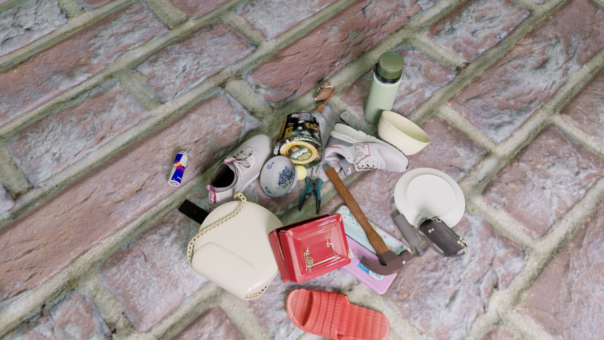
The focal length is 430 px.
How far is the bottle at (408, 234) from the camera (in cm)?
109.4
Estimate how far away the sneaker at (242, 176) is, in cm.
112.6
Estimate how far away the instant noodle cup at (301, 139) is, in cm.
117.3
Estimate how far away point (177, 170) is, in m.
1.154
